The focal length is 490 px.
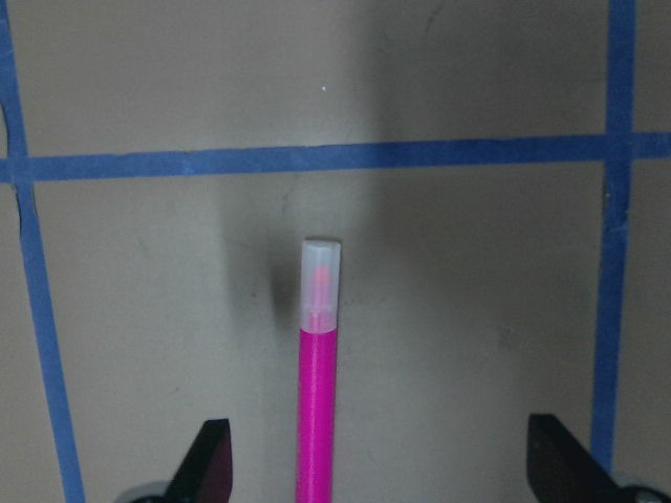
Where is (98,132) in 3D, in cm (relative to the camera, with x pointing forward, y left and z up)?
(19.8, 9.8, 4.9)

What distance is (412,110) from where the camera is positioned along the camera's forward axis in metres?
0.190

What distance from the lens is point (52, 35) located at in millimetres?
192

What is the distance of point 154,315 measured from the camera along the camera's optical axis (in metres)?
0.213

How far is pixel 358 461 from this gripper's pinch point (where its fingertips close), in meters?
0.071

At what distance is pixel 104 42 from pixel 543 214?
18.7 cm

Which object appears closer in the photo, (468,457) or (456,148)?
(456,148)

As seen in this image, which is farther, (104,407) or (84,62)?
(104,407)

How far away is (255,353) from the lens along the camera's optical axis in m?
0.214

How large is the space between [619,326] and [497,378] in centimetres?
5.4

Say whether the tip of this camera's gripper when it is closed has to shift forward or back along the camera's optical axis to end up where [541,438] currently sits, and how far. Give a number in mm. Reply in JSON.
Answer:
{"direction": "back", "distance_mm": 26}

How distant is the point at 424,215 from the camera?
0.197 meters

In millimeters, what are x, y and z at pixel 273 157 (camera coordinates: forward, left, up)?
(196, 26, 39)

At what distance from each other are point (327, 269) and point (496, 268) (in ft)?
0.227

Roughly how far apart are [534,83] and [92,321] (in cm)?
20.8

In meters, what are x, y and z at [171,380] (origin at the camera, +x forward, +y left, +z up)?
(0.218, 0.075, -0.057)

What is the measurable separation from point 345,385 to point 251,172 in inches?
3.95

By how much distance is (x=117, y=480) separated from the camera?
22.9cm

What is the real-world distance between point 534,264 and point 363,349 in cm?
7.9

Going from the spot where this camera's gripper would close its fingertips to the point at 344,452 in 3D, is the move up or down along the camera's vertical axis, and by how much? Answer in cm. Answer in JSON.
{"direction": "down", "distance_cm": 3.3}

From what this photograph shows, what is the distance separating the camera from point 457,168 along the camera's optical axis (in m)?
0.192

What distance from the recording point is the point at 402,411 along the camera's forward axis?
21.5 centimetres

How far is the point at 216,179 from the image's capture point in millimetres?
199

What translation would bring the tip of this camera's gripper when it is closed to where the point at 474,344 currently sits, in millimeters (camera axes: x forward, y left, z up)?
(46, -45, 19)
